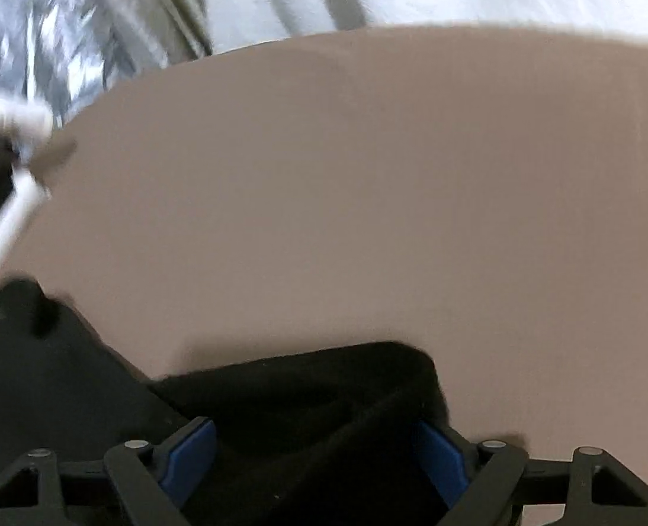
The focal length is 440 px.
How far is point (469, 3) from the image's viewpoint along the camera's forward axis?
0.496 m

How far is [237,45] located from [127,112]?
352mm

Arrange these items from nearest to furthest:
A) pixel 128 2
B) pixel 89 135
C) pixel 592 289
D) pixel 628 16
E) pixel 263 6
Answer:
pixel 592 289 < pixel 628 16 < pixel 89 135 < pixel 263 6 < pixel 128 2

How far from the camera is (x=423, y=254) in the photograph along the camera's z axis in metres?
0.198

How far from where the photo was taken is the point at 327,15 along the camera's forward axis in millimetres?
670

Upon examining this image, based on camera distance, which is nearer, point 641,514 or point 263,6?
point 641,514

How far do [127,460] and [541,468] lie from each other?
0.090 meters

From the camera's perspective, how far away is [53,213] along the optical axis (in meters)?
0.417

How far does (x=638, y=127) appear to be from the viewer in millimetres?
215

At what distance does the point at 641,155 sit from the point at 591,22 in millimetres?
375

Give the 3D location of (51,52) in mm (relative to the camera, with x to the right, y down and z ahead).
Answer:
(-707, -594, 919)

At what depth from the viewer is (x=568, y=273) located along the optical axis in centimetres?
16.7

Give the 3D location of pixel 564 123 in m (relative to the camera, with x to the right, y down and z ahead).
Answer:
(0.144, -0.089, 0.231)

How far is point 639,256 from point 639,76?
195 millimetres

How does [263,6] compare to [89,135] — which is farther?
[263,6]

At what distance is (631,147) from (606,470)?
0.211 m

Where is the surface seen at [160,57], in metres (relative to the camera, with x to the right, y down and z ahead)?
(-0.437, -0.583, 1.068)

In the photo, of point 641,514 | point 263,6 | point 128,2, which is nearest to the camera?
point 641,514

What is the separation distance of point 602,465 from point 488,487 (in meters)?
0.029

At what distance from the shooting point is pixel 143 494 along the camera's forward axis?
0.067 meters

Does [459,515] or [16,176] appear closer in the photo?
[459,515]

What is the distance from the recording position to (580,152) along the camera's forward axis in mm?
211

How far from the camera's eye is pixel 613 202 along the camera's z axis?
0.183 metres
